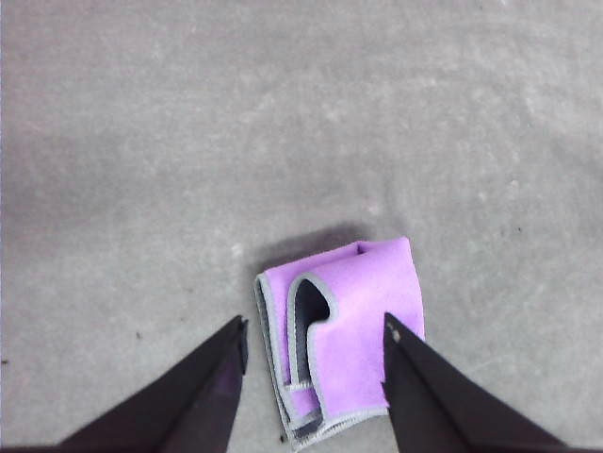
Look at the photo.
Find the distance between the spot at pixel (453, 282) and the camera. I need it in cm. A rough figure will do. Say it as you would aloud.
thirty-nine centimetres
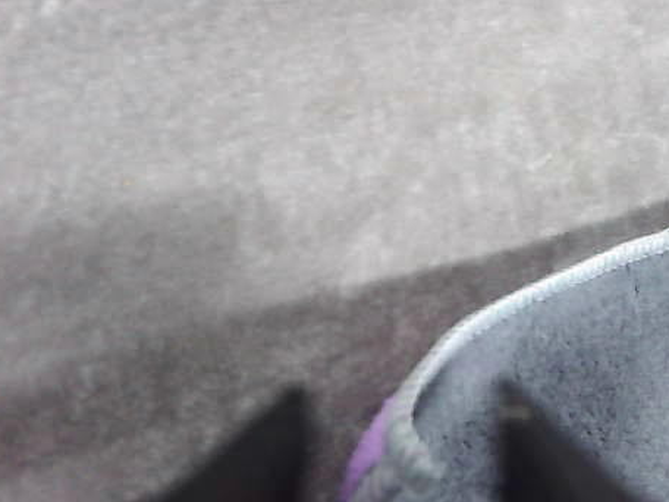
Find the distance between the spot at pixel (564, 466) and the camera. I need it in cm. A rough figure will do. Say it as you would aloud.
nine centimetres
